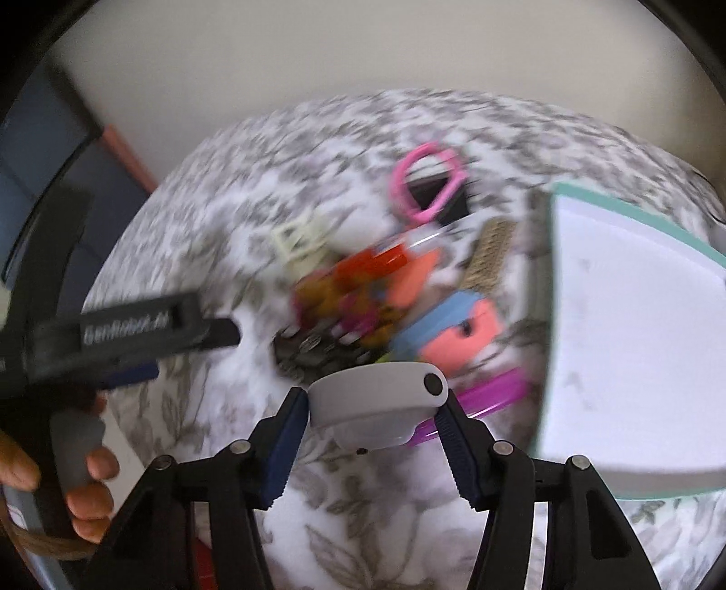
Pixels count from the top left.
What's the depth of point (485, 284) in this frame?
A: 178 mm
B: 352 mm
A: 178 mm
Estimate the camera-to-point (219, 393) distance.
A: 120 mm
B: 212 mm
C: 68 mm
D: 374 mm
B: 212 mm
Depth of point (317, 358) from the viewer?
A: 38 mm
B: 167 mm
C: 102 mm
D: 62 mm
B: 167 mm
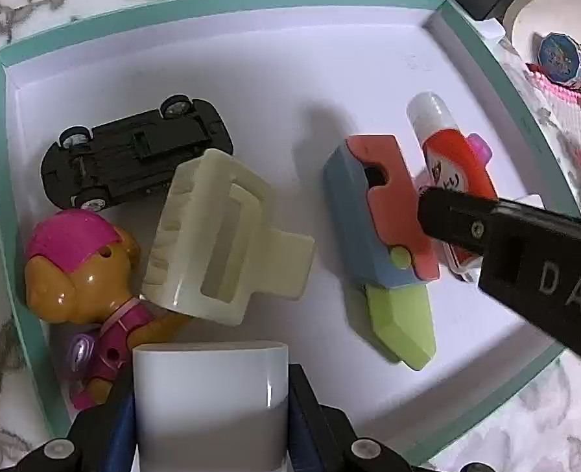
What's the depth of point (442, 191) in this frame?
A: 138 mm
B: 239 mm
A: 138 mm
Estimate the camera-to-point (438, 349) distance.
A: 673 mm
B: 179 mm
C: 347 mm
B: 179 mm
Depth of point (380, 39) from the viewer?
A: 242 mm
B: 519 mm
A: 242 mm
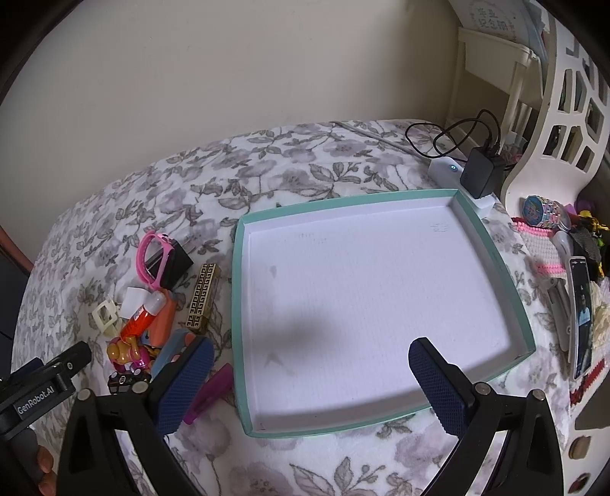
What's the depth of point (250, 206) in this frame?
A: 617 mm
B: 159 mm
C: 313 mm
C: 313 mm
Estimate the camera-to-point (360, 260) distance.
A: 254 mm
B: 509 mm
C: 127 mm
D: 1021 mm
A: 254 mm
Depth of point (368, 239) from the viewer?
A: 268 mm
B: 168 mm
A: 268 mm
